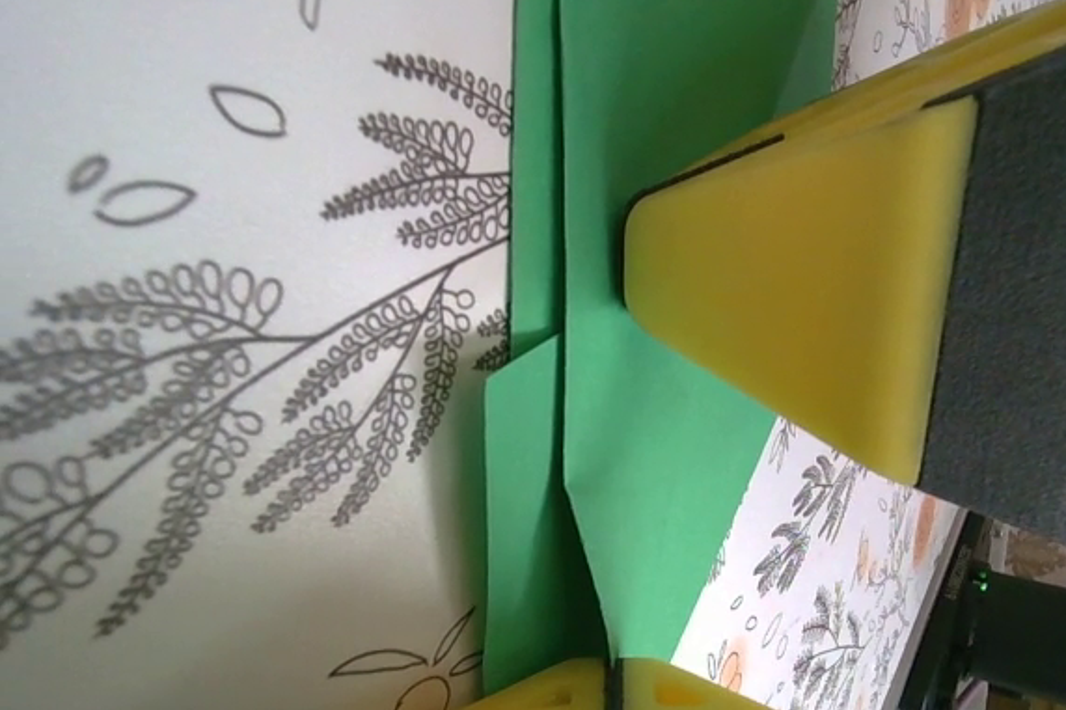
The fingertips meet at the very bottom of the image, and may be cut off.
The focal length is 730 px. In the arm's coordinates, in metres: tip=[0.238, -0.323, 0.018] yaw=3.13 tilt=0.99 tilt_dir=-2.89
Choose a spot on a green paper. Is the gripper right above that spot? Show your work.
Green paper: at (677, 64)
Going straight down, the gripper lands at: (573, 678)
Offset right in the image ~ 0.022 m
Offset up in the image ~ 0.078 m
Image right, in the arm's axes = (cos(yaw), sin(yaw)) = (cos(3.13), sin(3.13)) = (-1.000, 0.012)
Image up, in the arm's axes = (-sin(yaw), cos(yaw)) = (-0.012, -1.000)
Move = offset right * image right + offset up * image up = 0.022 * (-1.000, 0.012) + 0.078 * (-0.012, -1.000) = (-0.023, -0.078) m
New position = tip + move = (0.238, -0.323) + (-0.023, -0.078) = (0.215, -0.401) m
Length of the move = sqrt((-0.023)**2 + (-0.078)**2) = 0.081 m
Lined up (within 0.02 m)? 0.081 >= 0.02, so no
